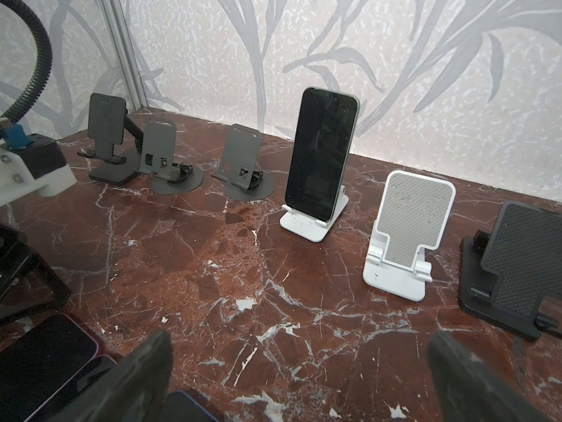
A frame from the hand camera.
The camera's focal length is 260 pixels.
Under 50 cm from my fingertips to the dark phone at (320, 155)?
yes
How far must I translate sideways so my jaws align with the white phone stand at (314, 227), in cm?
2.0 cm to the right
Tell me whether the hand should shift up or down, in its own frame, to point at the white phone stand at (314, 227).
down
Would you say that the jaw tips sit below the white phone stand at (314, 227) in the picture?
yes
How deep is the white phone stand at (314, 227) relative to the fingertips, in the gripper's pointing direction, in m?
around 0.229 m
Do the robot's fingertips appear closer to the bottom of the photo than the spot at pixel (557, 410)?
no
